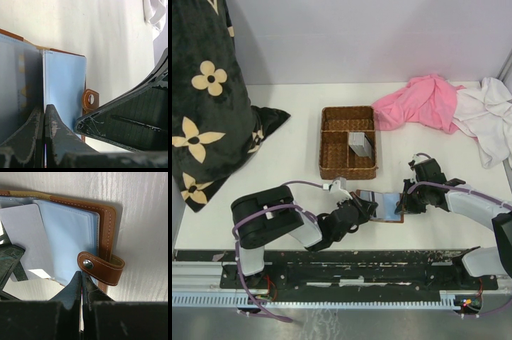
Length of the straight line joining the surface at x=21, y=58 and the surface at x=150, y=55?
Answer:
Approximately 17.1 inches.
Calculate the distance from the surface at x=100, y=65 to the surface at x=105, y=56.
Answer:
Approximately 0.9 inches.
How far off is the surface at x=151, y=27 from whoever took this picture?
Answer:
Approximately 21.8 inches.
